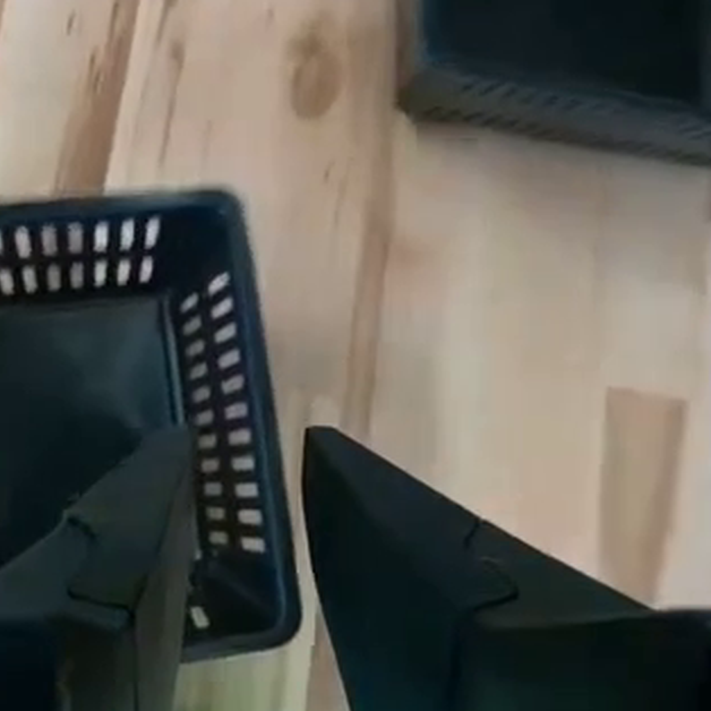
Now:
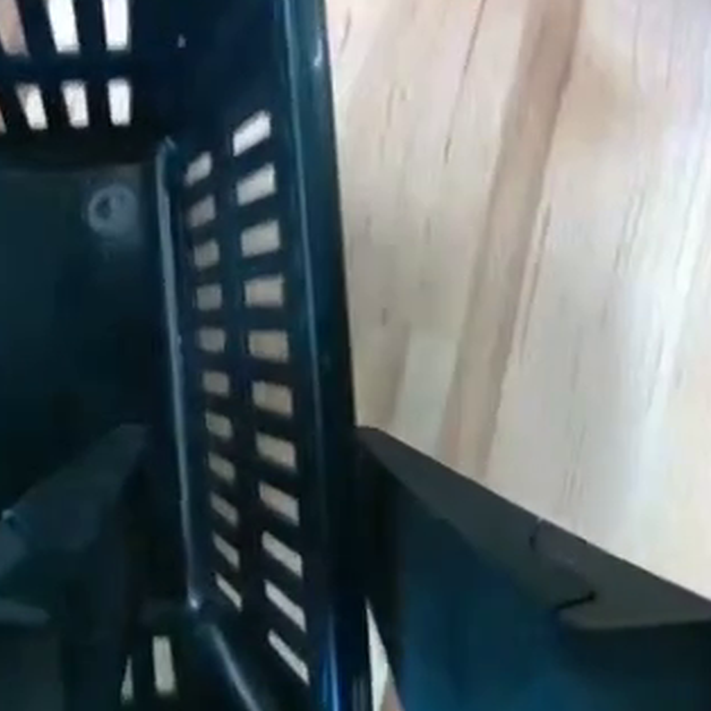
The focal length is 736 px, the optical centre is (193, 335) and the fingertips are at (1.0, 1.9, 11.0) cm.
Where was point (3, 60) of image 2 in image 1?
[67, 254]
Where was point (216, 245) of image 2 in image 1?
[201, 341]
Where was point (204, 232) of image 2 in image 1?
[194, 335]
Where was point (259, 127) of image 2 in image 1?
[222, 280]
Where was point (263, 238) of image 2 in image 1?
[229, 333]
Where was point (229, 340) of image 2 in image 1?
[212, 392]
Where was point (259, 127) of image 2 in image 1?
[222, 280]
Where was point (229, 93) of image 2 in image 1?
[205, 264]
